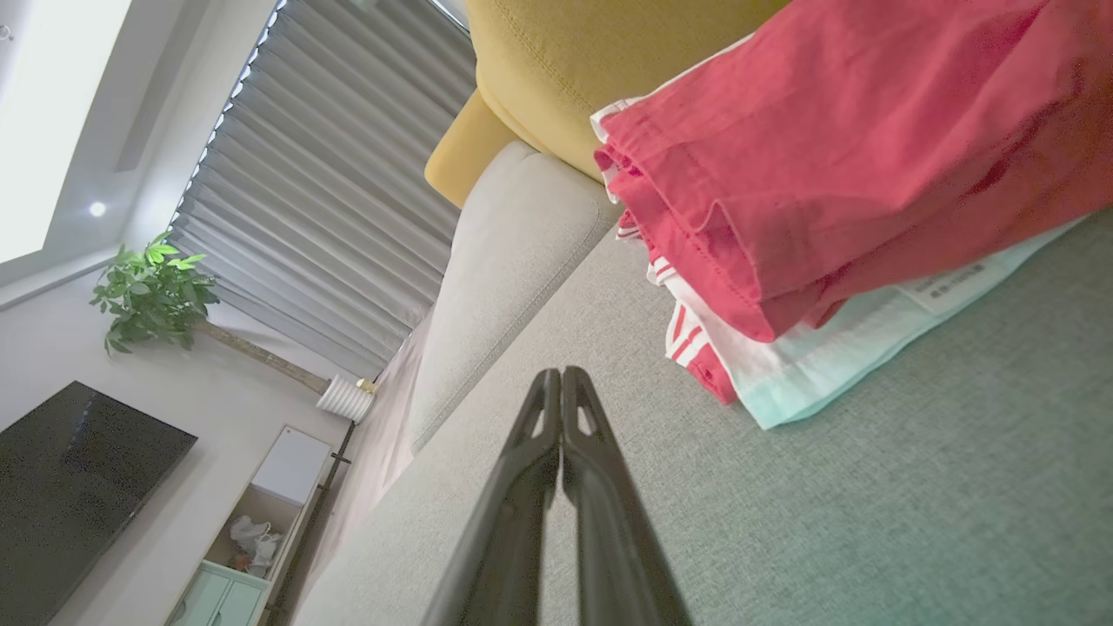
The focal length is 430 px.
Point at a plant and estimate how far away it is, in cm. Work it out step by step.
Location: (152, 296)
Edges: (140, 252), (169, 344)
Apparent size = sqrt((169 - 140)^2 + (344 - 252)^2) = 96 px
True size ≈ 65.1 cm
Distance = focal length * true size / apparent size = 430 * 65.1 / 96 = 291.6 cm
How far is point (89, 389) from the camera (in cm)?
234.0
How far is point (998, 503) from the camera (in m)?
0.106
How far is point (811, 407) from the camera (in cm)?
15.2
